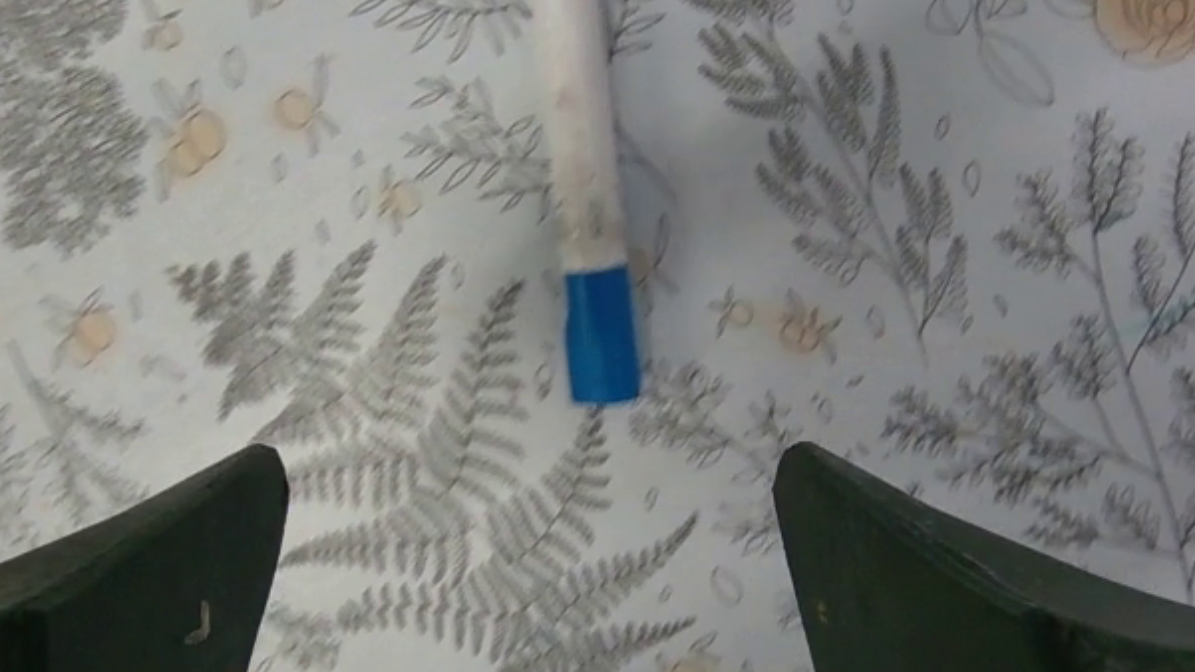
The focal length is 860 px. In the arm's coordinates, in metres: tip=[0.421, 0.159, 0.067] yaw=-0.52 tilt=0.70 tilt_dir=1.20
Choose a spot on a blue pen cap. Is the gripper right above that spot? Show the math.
Blue pen cap: at (603, 356)
Spot straight below the gripper: (562, 384)
Offset right in the picture ≈ 0.009 m
Offset up in the picture ≈ 0.010 m
Picture right, in the arm's axes = (cos(yaw), sin(yaw)) = (cos(-0.52), sin(-0.52)) = (0.868, -0.497)
Picture up, in the arm's axes = (-sin(yaw), cos(yaw)) = (0.497, 0.868)
Move = offset right × picture right + offset up × picture up = 0.009 × (0.868, -0.497) + 0.010 × (0.497, 0.868) = (0.013, 0.004) m
New position = tip + move = (0.421, 0.159) + (0.013, 0.004) = (0.434, 0.163) m
Distance to move = √(0.013² + 0.004²) = 0.014 m
Lined up (within 0.02 m)? 0.014 < 0.02, so yes
